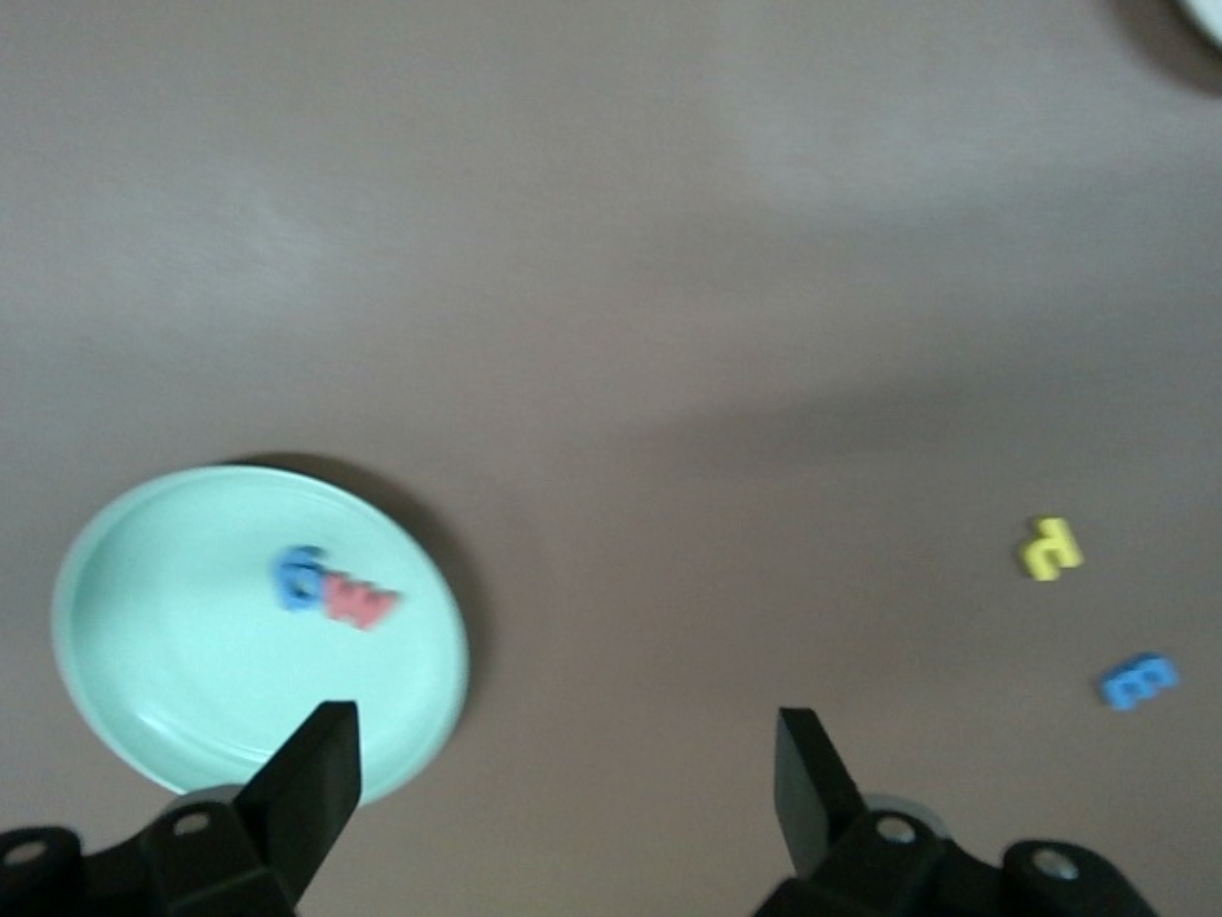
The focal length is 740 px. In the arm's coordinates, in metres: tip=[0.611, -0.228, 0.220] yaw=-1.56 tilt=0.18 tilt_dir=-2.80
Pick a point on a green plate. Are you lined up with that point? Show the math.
Green plate: at (174, 669)
Spot straight below the gripper: (570, 475)
Gap right in the image ~ -0.217 m
Gap up in the image ~ -0.100 m
Image right, in the arm's axes = (cos(yaw), sin(yaw)) = (cos(-1.56), sin(-1.56)) = (0.011, -1.000)
Image up, in the arm's axes = (-sin(yaw), cos(yaw)) = (1.000, 0.011)
Move = gap right * image right + gap up * image up = -0.217 * (0.011, -1.000) + (-0.100) * (1.000, 0.011) = (-0.102, 0.216) m
Target = tip + move = (0.611, -0.228) + (-0.102, 0.216) = (0.509, -0.012) m
Length of the move = sqrt((-0.102)**2 + 0.216**2) = 0.239 m
Lined up (within 0.02 m)? 0.239 >= 0.02, so no
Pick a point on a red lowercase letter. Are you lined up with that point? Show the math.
Red lowercase letter: at (359, 604)
Spot straight below the gripper: (570, 475)
Gap right in the image ~ -0.111 m
Gap up in the image ~ -0.062 m
Image right, in the arm's axes = (cos(yaw), sin(yaw)) = (cos(-1.56), sin(-1.56)) = (0.011, -1.000)
Image up, in the arm's axes = (-sin(yaw), cos(yaw)) = (1.000, 0.011)
Move = gap right * image right + gap up * image up = -0.111 * (0.011, -1.000) + (-0.062) * (1.000, 0.011) = (-0.063, 0.110) m
Target = tip + move = (0.611, -0.228) + (-0.063, 0.110) = (0.548, -0.118) m
Length of the move = sqrt((-0.063)**2 + 0.110**2) = 0.127 m
Lined up (within 0.02 m)? 0.127 >= 0.02, so no
